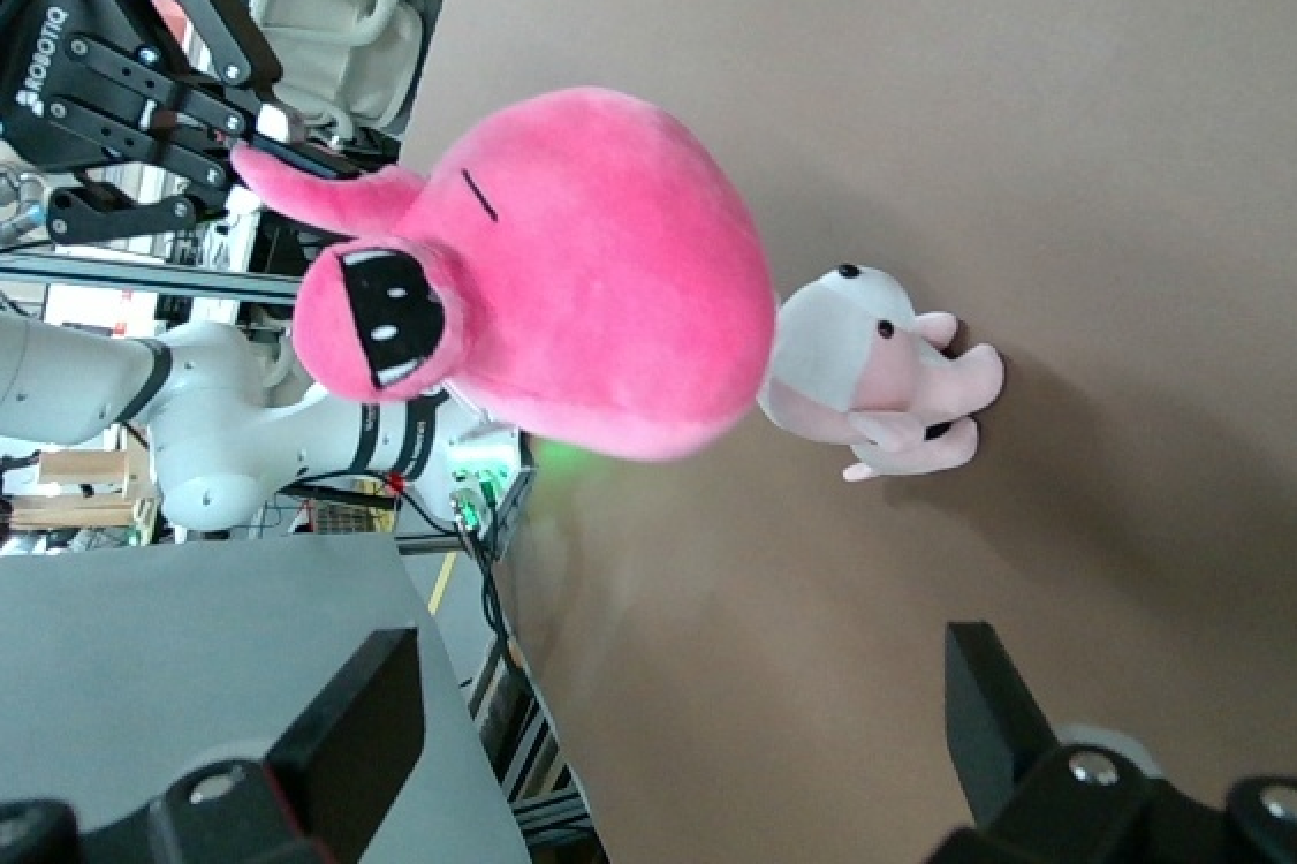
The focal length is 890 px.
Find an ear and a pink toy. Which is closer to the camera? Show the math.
Ear: pixel (899, 432), depth ≈ 52.0 cm
Pink toy: pixel (570, 275), depth ≈ 21.6 cm
Comparison: 21.6 < 52.0
Answer: pink toy
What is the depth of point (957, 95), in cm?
66.4
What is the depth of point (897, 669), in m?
0.657
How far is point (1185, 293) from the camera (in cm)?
52.4
